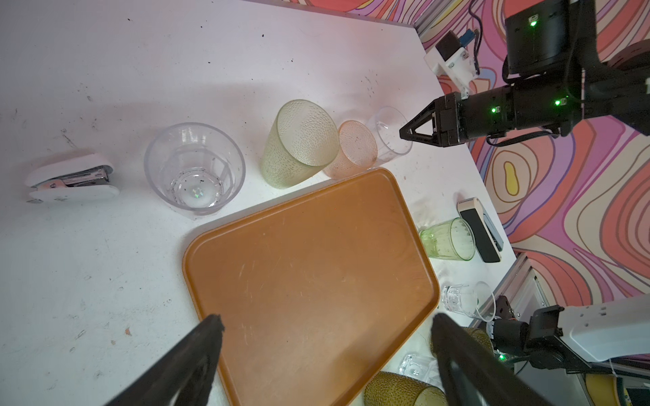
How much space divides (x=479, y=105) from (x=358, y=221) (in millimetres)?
234

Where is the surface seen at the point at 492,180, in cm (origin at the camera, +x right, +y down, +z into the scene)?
(49.9, -5.3, 68.5)

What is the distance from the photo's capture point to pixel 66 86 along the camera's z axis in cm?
25.1

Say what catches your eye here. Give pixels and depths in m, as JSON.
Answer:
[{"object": "white stapler", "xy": [70, 181], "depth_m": 0.218}, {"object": "orange-brown tray", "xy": [309, 274], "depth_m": 0.330}]

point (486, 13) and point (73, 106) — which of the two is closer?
point (73, 106)

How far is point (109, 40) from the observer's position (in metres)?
0.282

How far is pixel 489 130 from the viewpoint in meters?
0.306

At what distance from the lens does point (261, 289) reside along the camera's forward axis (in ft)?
0.964

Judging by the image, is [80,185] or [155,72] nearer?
[80,185]

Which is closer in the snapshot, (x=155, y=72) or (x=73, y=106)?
(x=73, y=106)

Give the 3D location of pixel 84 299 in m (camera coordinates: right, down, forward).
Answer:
(-0.233, 0.090, 0.218)

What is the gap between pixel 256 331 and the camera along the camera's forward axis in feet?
0.918

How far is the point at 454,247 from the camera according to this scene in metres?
0.389

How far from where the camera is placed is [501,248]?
55.3cm

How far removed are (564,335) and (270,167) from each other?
52.3cm

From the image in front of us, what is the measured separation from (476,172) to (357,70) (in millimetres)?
434

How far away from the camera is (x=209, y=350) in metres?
0.088

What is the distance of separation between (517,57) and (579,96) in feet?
0.246
